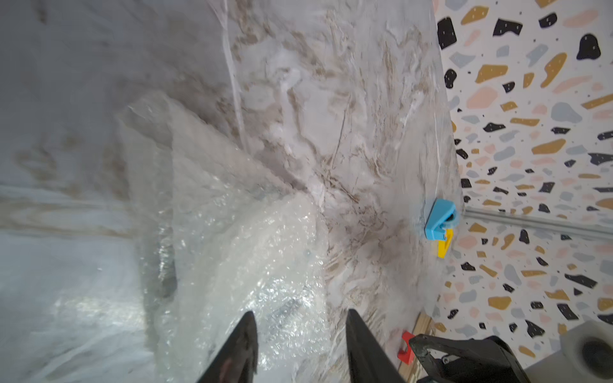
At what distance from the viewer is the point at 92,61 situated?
0.12m

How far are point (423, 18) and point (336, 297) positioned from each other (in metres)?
0.46

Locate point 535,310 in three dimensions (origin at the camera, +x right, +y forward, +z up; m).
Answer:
(0.691, 0.636, -0.321)

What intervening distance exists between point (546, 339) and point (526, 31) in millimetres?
744

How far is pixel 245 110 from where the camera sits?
183 mm

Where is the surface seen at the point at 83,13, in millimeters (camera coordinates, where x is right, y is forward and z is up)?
(-119, 115, 92)

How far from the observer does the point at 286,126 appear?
214mm

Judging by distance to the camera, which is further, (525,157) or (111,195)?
(525,157)

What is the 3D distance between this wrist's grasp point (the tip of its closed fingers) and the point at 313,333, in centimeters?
22.5

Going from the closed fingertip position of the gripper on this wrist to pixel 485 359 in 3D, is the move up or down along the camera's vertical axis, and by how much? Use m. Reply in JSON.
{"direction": "down", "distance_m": 0.080}

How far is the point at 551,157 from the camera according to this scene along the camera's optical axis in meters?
0.54

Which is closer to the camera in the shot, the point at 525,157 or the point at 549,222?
the point at 525,157

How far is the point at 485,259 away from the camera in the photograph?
0.76 m

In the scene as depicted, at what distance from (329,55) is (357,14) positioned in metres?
0.07

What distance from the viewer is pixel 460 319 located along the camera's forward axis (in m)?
0.72

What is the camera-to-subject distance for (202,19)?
153 millimetres

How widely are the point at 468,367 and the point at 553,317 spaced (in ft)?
2.40

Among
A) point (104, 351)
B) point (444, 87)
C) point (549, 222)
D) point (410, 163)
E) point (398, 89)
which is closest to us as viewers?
point (104, 351)

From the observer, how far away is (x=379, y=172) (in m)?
0.35

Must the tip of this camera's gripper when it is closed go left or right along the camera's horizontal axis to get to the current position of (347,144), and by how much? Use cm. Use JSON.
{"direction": "right", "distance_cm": 5.8}

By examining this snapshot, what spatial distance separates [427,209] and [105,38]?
1.968 ft

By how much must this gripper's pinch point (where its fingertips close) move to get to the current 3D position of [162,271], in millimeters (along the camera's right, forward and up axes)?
(-104, 63, -2)

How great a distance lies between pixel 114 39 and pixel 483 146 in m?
0.78

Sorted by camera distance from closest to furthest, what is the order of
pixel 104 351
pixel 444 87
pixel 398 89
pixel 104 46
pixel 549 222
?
pixel 104 46, pixel 104 351, pixel 398 89, pixel 444 87, pixel 549 222

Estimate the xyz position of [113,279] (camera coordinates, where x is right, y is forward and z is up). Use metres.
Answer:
(-0.125, 0.140, -0.052)

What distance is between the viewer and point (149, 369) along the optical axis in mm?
162

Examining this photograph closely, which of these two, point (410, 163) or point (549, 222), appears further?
point (549, 222)
